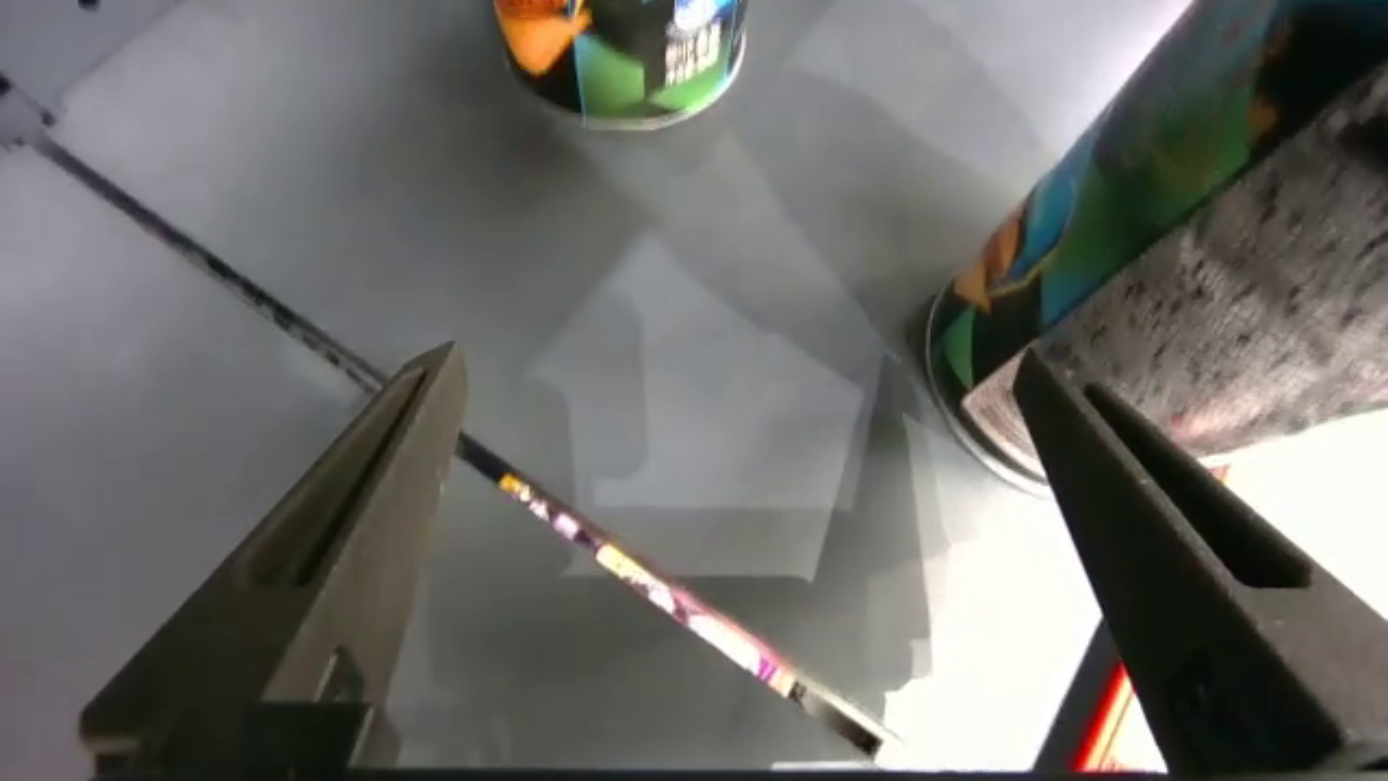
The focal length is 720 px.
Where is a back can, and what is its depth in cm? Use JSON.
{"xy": [630, 44], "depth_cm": 16.6}
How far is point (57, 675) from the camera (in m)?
0.146
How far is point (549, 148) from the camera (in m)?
0.190
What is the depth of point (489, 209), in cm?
18.4
